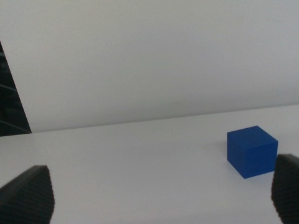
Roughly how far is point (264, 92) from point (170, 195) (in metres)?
0.374

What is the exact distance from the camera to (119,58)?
589 millimetres

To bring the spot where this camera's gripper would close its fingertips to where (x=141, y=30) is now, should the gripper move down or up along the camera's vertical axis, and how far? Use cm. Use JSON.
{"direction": "up", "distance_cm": 19.2}

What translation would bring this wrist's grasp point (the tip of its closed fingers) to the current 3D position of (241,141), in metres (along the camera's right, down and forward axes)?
(0.126, 0.013, 0.281)

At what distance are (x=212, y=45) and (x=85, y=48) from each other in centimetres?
26.1

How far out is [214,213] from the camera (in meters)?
0.351

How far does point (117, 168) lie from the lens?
1.504 ft

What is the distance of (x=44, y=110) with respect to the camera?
631mm

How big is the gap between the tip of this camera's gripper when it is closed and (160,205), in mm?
273

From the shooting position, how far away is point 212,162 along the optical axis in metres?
0.444

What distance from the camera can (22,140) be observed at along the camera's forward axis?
0.585 m

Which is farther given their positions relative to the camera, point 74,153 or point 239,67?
point 239,67

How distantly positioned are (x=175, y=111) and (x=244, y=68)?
0.578 feet

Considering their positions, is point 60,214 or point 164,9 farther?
point 164,9

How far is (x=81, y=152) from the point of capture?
518 millimetres

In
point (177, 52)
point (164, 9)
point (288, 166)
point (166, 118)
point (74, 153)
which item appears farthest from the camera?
point (166, 118)

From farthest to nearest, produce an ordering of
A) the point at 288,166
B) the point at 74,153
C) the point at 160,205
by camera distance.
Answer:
the point at 74,153 > the point at 160,205 > the point at 288,166

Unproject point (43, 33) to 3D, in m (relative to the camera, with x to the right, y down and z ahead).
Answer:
(-0.209, -0.155, 0.561)

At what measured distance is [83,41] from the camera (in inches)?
22.47

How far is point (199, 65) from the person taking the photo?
23.69 inches

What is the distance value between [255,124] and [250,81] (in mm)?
124

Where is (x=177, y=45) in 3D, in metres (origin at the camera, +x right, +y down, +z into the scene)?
(0.059, -0.137, 0.582)

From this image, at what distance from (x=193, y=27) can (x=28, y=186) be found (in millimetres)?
524

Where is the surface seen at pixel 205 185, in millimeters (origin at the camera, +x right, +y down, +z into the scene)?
(80, 105, 398)

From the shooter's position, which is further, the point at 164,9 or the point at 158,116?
the point at 158,116

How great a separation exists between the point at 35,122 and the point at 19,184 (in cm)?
58.5

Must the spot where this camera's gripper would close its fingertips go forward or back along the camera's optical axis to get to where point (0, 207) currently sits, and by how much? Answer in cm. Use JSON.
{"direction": "back", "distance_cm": 3.4}
